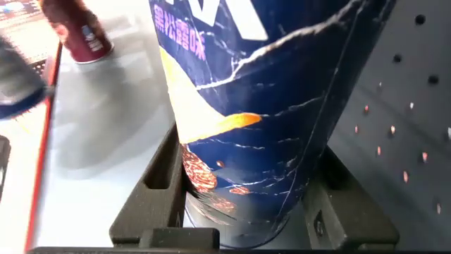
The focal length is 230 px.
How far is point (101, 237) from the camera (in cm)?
18.8
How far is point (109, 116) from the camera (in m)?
0.279
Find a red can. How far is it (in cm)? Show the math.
Location: (82, 36)
Endpoints: (59, 36), (93, 14)
Span in pixels = √((93 − 59)² + (36 − 14)²) = 40 px
Actual span ≈ 5.7 cm
Depth = focal length × actual span ÷ span in pixels = 230 × 5.7 ÷ 40 = 32.8 cm
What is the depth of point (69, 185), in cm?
22.2
